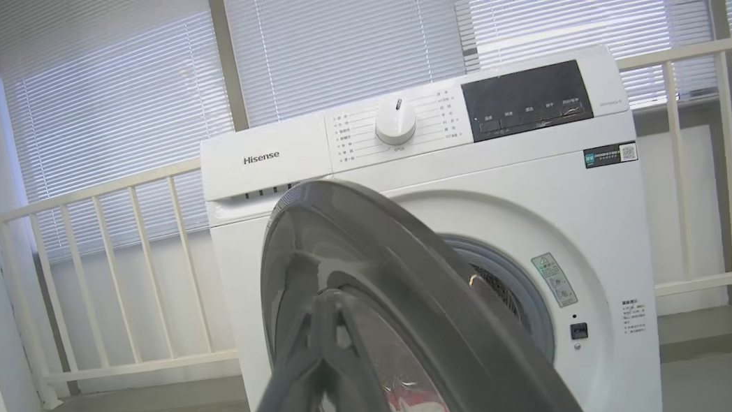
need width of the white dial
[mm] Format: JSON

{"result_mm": 52}

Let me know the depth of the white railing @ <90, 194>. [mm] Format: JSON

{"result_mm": 1105}

